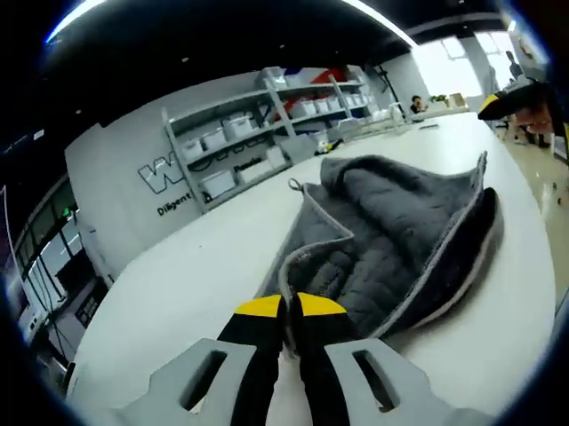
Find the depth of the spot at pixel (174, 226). 89.7 in.
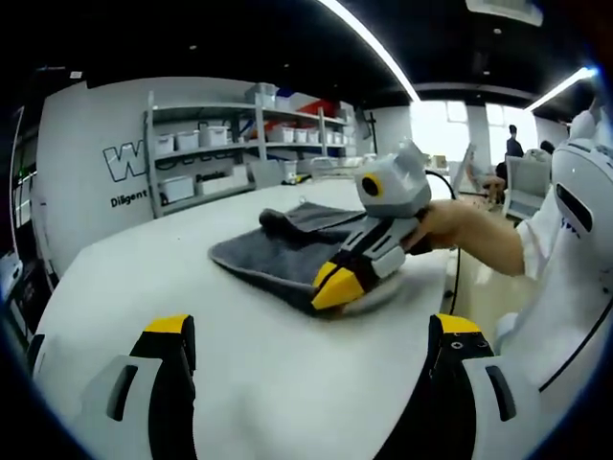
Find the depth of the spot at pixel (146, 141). 65.8 in.
